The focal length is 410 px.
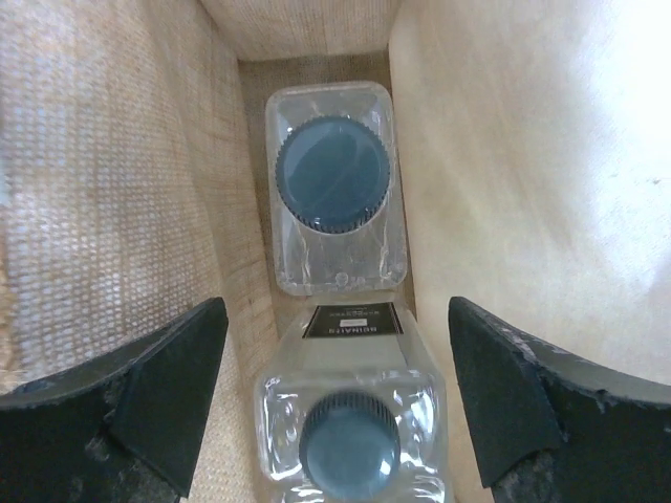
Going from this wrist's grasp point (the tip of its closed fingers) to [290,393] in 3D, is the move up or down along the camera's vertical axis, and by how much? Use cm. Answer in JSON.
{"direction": "down", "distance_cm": 3.5}

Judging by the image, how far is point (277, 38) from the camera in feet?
0.71

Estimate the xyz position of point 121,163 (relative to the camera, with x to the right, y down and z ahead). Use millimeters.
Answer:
(-64, -25, 118)

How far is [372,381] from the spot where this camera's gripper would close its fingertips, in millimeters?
35

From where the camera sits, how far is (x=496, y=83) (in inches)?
6.45

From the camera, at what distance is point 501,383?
99 millimetres

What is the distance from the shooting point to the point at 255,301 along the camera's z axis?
27.8 cm

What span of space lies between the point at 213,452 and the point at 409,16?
0.23 metres

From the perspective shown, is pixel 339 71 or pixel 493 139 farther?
pixel 339 71

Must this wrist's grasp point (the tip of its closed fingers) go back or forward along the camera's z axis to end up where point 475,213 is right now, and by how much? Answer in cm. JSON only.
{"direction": "forward", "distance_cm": 5.7}

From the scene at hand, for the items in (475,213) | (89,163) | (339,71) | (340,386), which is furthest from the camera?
(339,71)

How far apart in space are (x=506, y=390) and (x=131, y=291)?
10.7 cm

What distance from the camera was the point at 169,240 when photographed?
0.454ft

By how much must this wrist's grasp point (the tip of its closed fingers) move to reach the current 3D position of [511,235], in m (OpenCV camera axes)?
(0.078, -0.026, 0.034)

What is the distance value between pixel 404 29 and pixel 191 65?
0.12 m

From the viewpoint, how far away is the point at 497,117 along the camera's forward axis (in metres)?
0.17

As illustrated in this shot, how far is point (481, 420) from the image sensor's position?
4.46 inches

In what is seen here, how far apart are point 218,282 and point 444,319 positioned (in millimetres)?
154

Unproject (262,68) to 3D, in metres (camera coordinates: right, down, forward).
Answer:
(-0.056, -0.129, 0.287)

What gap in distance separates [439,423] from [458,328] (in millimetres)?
46

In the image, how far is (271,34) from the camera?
211mm

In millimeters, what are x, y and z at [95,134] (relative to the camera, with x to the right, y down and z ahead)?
(-66, -31, 109)

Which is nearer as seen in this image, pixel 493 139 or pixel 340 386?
pixel 340 386

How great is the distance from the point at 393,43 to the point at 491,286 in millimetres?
159

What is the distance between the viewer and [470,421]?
0.408ft

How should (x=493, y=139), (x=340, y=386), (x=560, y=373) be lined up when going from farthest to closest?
1. (x=493, y=139)
2. (x=340, y=386)
3. (x=560, y=373)

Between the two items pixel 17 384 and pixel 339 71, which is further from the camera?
pixel 339 71
